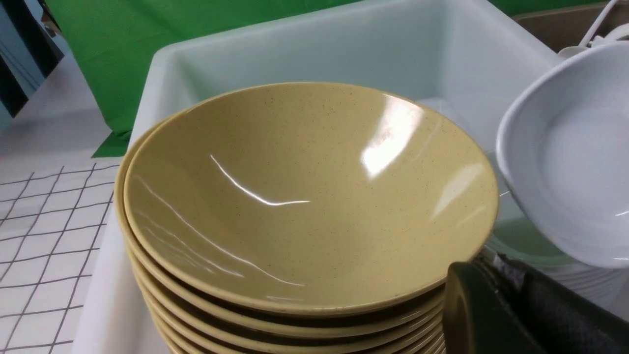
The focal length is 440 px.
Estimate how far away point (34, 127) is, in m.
0.760
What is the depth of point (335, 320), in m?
0.205
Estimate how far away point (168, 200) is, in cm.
28.1
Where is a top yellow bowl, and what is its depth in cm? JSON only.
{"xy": [311, 191], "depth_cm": 35.7}
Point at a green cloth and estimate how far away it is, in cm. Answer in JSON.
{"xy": [116, 30], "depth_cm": 59.2}
